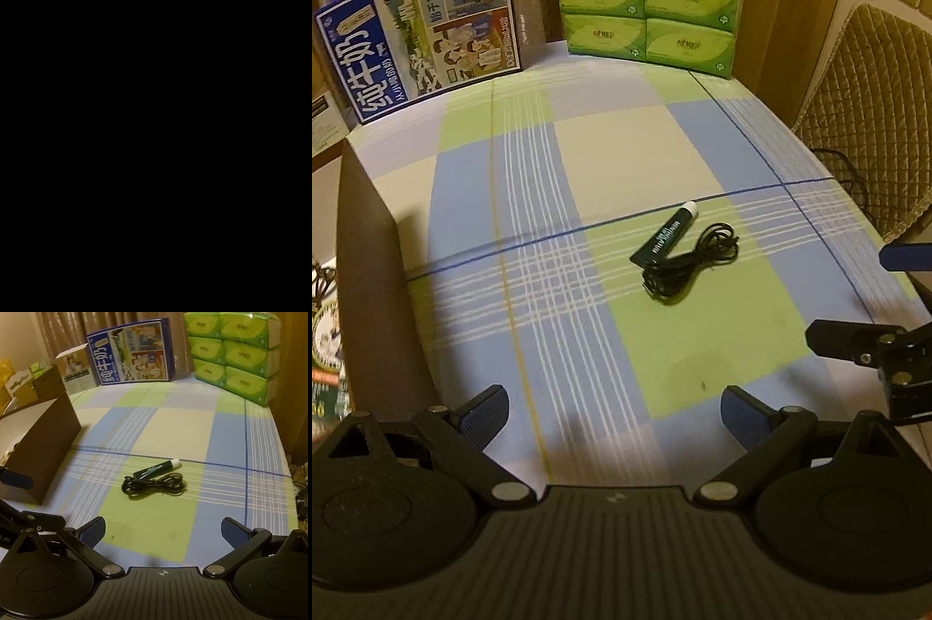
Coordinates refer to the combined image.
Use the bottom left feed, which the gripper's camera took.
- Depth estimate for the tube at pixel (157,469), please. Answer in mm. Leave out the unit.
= 303
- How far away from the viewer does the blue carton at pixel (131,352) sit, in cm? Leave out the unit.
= 50.5
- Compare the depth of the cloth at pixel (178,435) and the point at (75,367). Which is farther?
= point at (75,367)
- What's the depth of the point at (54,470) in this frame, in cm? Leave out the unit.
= 34.9
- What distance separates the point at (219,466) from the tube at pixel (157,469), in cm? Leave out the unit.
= 11.0
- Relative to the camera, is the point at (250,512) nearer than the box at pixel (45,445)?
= yes
